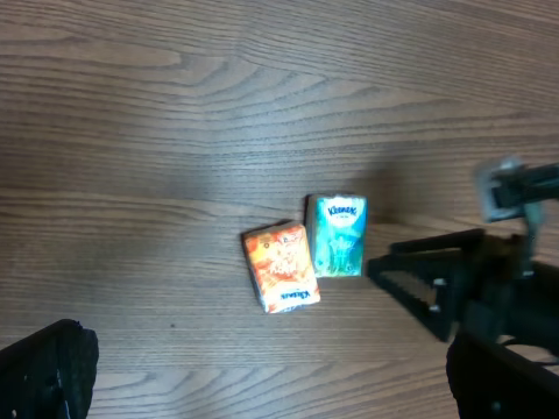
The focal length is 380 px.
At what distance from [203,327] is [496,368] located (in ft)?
1.00

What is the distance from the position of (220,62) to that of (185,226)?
14.4 centimetres

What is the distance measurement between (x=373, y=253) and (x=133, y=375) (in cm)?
25.6

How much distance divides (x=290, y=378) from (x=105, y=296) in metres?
0.20

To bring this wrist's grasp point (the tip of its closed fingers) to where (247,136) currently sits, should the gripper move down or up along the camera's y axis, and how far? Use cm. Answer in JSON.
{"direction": "up", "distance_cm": 9.8}

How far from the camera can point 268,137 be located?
340 mm

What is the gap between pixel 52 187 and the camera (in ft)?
0.98

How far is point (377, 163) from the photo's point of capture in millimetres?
373

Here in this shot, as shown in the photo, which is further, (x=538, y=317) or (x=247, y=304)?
(x=247, y=304)

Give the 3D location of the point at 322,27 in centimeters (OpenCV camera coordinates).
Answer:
(3.8, -16.3, 33.8)

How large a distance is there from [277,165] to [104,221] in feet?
0.52

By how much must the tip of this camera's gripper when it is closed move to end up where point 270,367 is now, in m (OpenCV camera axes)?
(-0.006, 0.123, 0.280)

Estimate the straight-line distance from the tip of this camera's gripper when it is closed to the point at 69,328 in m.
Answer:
0.05

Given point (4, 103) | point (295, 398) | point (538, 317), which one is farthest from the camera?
point (295, 398)

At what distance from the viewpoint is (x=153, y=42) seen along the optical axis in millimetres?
303

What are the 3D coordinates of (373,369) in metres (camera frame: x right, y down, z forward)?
(0.101, 0.173, 0.408)

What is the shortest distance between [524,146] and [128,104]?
40.8cm

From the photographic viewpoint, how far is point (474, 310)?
0.819 feet

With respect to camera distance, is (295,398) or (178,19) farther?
(295,398)

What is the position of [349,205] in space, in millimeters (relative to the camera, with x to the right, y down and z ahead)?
(63, -4, 340)

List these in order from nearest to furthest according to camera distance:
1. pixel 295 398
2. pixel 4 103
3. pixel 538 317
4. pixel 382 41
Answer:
pixel 538 317 → pixel 4 103 → pixel 382 41 → pixel 295 398

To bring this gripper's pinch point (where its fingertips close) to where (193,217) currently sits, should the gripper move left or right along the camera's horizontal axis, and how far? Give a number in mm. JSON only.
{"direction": "left", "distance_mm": 72}

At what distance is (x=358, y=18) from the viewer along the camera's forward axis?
346mm

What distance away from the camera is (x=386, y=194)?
381 millimetres

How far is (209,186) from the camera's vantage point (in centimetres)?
33.2

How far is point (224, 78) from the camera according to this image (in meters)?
0.32

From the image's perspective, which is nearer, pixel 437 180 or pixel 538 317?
pixel 538 317
